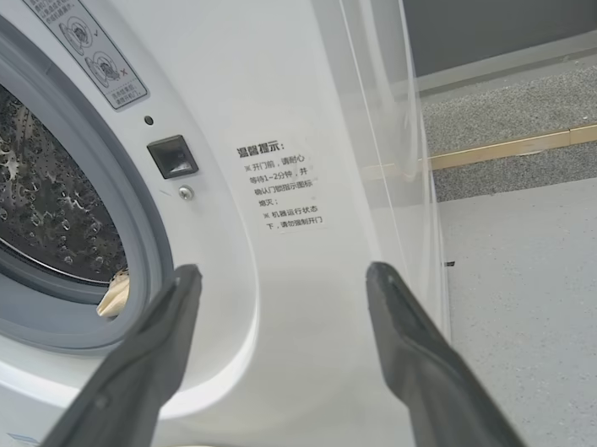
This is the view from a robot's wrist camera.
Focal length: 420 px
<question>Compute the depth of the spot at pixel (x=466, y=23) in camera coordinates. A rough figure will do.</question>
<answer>About 1108 mm.</answer>
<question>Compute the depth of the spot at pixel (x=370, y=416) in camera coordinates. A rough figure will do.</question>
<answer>About 310 mm.</answer>
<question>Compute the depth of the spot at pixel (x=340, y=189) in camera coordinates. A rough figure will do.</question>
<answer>About 200 mm.</answer>
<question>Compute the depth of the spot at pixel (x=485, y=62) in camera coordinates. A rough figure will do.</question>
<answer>About 1142 mm.</answer>
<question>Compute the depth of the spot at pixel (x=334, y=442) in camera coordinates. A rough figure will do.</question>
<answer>About 347 mm.</answer>
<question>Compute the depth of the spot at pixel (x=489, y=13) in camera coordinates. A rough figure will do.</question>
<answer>About 1091 mm.</answer>
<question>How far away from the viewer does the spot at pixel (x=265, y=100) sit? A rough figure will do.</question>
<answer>About 182 mm.</answer>
